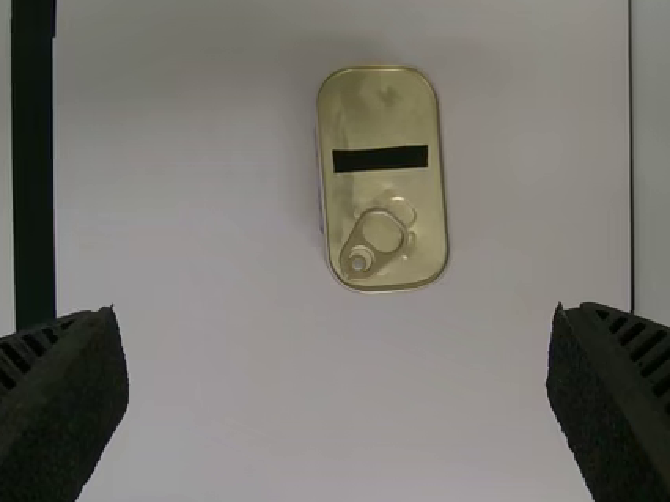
The z-distance from the camera to the point at 557,118 is 33 cm.
The scene depth at the point at 117,222 is 31 cm.
The range from the camera to the point at 456,73 is 33 cm.
The actual distance between the point at 557,118 and the point at 601,33 is close to 6 cm.
From the look of it, the point at 412,147 is 28 cm from the camera.
Measured in 3D, the distance from the point at 598,269 to the point at 117,222 is 25 cm.
